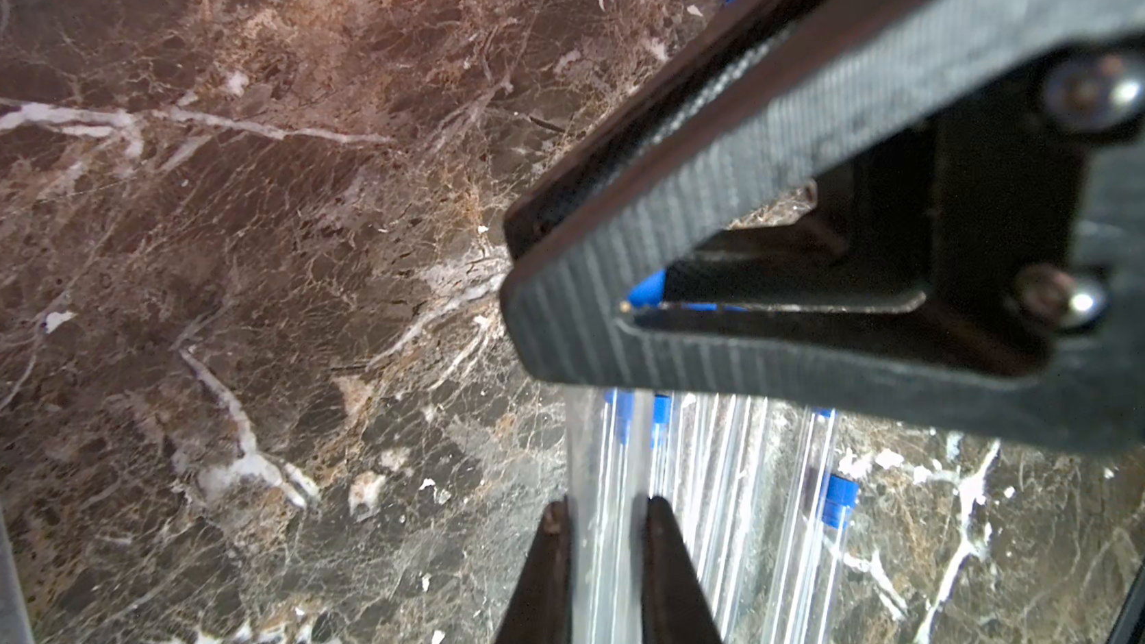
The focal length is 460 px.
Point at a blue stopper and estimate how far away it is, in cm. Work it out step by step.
Location: (843, 489)
Edges: (829, 526), (847, 479)
Size in the image = √((847 − 829)² + (526 − 479)²) = 50 px
Physical size ≈ 2.2 cm
Depth = focal length × physical size ÷ size in the image = 460 × 2.2 ÷ 50 = 20.2 cm
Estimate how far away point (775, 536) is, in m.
0.213
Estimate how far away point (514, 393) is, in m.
0.195
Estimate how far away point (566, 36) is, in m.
0.222
